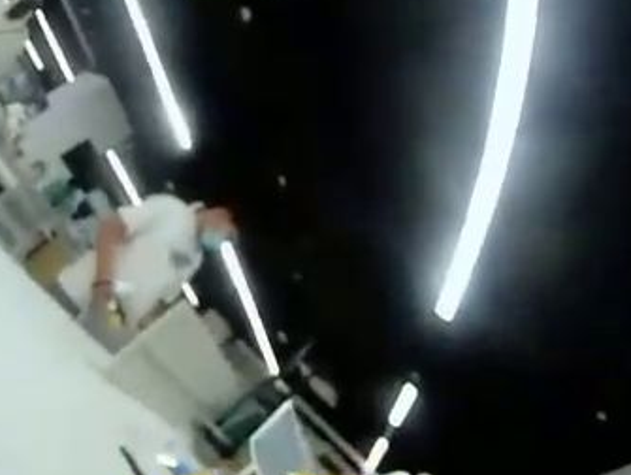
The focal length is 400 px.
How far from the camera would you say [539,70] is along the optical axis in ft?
5.23

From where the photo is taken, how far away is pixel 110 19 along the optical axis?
3.90 meters

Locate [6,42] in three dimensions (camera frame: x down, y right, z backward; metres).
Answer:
(-1.228, -1.644, -1.585)

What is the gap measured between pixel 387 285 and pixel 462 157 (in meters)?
1.62

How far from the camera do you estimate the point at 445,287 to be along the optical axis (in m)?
2.52

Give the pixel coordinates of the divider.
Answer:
(275,442)

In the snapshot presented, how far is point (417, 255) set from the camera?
311.4 cm

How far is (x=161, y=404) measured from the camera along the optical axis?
4.503 feet

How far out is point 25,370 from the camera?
525 millimetres

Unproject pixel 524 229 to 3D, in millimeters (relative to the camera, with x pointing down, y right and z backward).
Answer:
(-100, 1308, -2264)

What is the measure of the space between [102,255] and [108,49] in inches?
167.51

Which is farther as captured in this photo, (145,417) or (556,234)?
(556,234)

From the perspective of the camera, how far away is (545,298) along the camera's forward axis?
239.7 centimetres

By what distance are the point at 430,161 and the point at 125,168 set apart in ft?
14.33

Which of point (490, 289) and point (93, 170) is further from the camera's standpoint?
point (93, 170)

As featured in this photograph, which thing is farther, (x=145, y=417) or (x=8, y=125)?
(x=8, y=125)

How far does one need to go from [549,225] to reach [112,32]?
4.90m

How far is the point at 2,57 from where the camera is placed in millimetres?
1617
